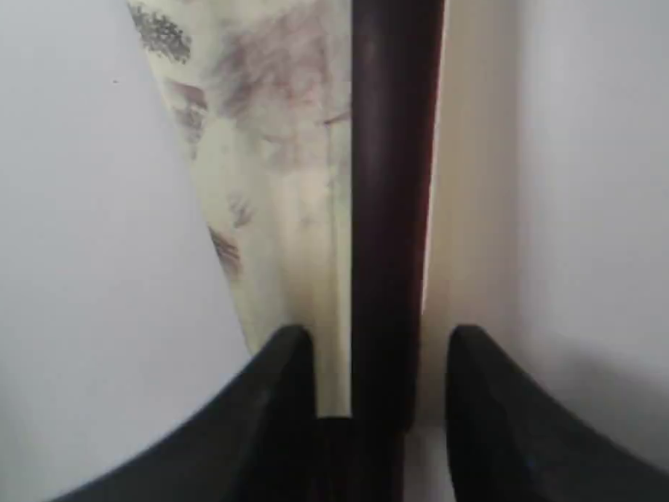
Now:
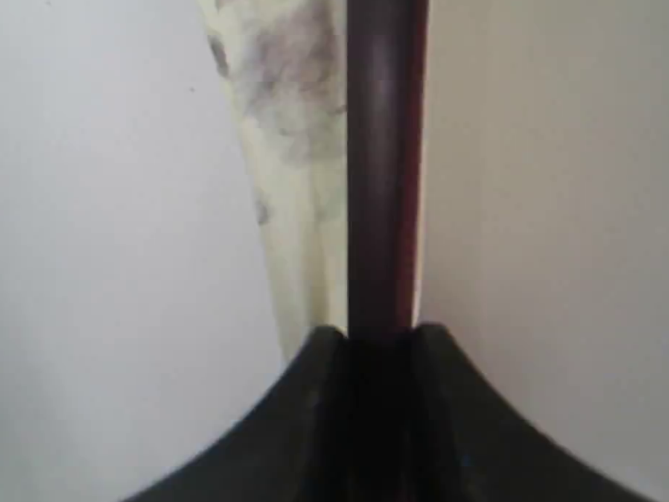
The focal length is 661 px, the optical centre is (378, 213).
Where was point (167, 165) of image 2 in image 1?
[96, 166]
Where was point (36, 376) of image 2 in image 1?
[3, 389]
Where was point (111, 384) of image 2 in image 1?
[64, 398]
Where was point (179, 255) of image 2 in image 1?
[113, 261]
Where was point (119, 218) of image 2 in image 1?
[59, 224]
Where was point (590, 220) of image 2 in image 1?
[486, 209]
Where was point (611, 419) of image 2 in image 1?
hidden
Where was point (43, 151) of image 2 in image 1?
out of view
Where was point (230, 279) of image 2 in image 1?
[159, 286]
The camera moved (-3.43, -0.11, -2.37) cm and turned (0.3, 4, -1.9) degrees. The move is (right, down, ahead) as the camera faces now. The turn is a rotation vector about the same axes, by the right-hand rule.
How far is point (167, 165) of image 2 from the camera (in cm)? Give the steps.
Same point in image 1: (96, 166)
Lens distortion: small
Corrected for the turn = (96, 166) rotated by (-0.3, -4, 1.9) degrees = (42, 158)
Parallax in x = 42 - 167 = -125 px
Pixels from centre = 42 - 378 = -336 px
Depth = (focal length * move right - pixels from centre * move ahead) / parallax = (661 * (-3.43) - (-336) * (-2.37)) / (-125) = (-2267.23 - 796.32) / (-125) = -3063.55 / (-125) = 24.5 cm
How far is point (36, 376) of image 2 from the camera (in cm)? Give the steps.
Same point in image 1: (3, 389)
Lens distortion: small
Corrected for the turn = (3, 389) rotated by (-0.3, -4, 1.9) degrees = (-67, 387)
Parallax in x = -67 - 36 = -103 px
Pixels from centre = -67 - 378 = -445 px
Depth = (focal length * move right - pixels from centre * move ahead) / parallax = (661 * (-3.43) - (-445) * (-2.37)) / (-103) = (-2267.23 - 1054.65) / (-103) = -3321.88 / (-103) = 32.3 cm
